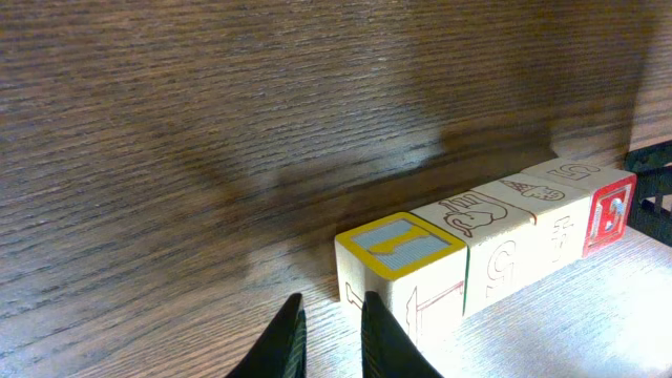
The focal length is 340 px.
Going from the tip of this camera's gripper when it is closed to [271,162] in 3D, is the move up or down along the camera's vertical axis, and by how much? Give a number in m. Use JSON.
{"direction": "up", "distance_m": 0.041}

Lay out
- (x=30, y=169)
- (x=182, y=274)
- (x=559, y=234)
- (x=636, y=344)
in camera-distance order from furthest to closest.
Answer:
(x=636, y=344) → (x=559, y=234) → (x=182, y=274) → (x=30, y=169)

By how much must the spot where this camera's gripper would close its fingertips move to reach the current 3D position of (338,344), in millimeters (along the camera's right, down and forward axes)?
(1, 25, 34)

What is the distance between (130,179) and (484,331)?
17.2 cm

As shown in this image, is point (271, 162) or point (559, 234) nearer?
point (271, 162)

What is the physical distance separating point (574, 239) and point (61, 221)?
160 millimetres

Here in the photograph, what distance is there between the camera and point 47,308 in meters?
0.082

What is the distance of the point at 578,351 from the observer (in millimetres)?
235

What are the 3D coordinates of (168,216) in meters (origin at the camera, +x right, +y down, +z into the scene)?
(-0.044, 0.007, 0.089)

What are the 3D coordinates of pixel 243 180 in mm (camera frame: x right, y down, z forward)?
(-26, -3, 95)

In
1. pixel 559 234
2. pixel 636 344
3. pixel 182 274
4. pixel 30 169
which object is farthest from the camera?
pixel 636 344

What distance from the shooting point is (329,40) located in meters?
0.095

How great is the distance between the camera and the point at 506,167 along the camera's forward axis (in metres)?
0.143

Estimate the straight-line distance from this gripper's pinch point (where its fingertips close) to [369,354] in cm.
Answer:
2.1

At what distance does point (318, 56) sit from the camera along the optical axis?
94 mm

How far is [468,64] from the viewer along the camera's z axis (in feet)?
0.389

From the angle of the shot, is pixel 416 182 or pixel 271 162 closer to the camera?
pixel 271 162

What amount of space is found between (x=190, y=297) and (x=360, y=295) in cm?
5.0

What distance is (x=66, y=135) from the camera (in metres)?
0.074

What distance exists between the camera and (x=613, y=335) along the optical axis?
10.10 inches

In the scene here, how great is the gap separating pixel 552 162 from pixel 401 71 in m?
0.091

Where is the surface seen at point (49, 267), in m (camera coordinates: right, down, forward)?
(-0.068, 0.018, 0.080)

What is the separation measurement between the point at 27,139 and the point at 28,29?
0.022 m

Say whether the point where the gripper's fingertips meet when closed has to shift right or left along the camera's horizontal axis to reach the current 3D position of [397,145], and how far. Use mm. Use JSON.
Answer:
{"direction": "right", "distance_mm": 21}

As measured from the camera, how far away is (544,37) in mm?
132

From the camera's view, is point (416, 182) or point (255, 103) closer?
point (255, 103)

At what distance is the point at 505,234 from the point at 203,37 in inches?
3.99
